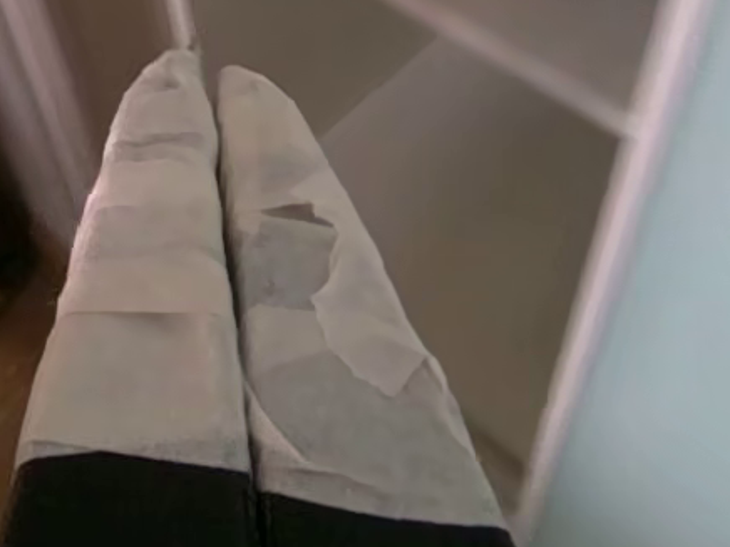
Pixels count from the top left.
How far is the spot at pixel [700, 363] from where the picture was taken (cm)? Roughly is fine. Answer in JSON.
Answer:
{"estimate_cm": 50}
Camera-wise, the spot at pixel [72, 109] or the spot at pixel [504, 97], which is closer? Answer in JSON.
Answer:
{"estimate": "spot at pixel [72, 109]"}
At what distance from the camera does the spot at pixel [514, 348] appear (cm)? Roughly is fine. Answer in JSON.
Answer:
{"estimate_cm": 103}
I'd like the distance from the camera to the spot at pixel [459, 124]. (Unit: cm) Roughly is fine. Answer in JSON.
Answer:
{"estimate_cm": 115}
Estimate the true distance between the spot at pixel [514, 348] and the spot at pixel [504, 97]. (Unit: cm) Roughly is fine. Answer in JSON.
Answer:
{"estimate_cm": 28}
Tell me how far into the scene the spot at pixel [385, 141] sits, measured from the camera. (Unit: cm) Roughly is fine. Answer in JSON.
Answer:
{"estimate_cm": 114}
